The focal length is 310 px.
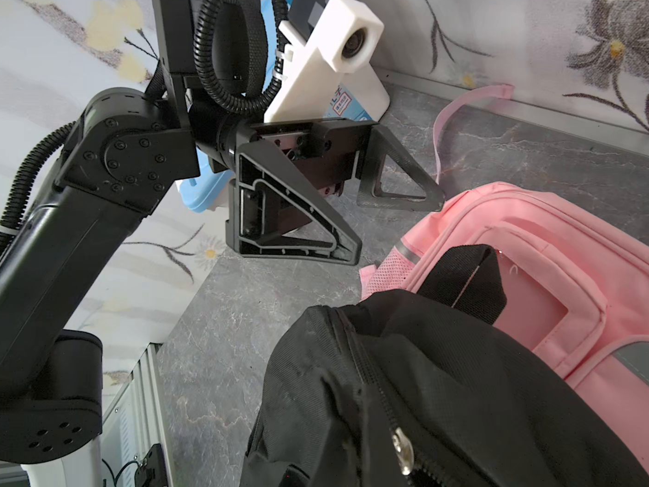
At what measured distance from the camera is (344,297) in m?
0.440

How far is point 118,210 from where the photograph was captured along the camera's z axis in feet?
0.759

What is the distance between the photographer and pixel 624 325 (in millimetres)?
191

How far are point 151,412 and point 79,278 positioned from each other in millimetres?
569

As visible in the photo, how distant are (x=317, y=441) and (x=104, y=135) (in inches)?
8.25

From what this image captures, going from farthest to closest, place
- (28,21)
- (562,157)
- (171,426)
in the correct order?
(171,426) > (28,21) > (562,157)

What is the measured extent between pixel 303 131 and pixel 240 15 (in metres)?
0.074

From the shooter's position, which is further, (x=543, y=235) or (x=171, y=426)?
(x=171, y=426)

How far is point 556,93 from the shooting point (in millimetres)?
317

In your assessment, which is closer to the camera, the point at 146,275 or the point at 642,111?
the point at 642,111

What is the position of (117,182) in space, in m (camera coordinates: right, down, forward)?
(-0.137, -0.039, 0.222)

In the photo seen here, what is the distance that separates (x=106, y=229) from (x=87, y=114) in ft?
0.238

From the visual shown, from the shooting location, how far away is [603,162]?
272 millimetres

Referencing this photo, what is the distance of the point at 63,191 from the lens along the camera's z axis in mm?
214

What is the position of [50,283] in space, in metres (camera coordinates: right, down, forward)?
(-0.182, 0.024, 0.230)

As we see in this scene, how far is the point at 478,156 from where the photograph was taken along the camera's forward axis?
36.5 centimetres

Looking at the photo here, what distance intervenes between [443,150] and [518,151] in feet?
0.305

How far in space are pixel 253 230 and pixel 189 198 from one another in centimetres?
25.5

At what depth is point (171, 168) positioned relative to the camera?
23.5 centimetres

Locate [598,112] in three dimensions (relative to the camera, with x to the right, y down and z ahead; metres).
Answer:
(0.291, -0.129, 0.297)

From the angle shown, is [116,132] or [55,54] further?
[55,54]

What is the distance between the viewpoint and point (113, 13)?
50.0cm

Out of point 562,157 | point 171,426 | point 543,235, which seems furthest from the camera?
point 171,426
